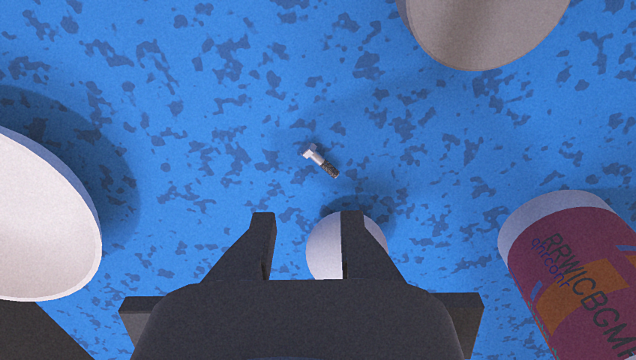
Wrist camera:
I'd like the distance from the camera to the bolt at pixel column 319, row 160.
around 194 mm
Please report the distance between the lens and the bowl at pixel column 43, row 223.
around 223 mm
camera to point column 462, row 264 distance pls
around 238 mm
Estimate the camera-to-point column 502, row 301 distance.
around 256 mm
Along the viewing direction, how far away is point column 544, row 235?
around 191 mm
